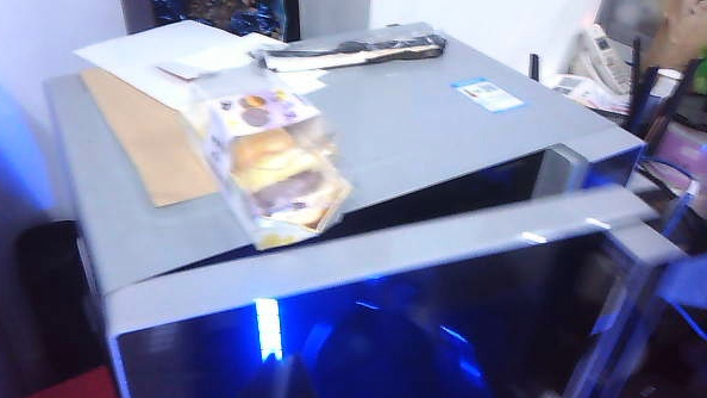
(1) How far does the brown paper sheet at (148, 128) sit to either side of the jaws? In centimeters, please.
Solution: left by 14.4
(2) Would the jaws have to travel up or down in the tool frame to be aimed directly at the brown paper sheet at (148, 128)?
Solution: down
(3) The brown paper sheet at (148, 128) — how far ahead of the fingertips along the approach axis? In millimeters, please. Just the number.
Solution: 319
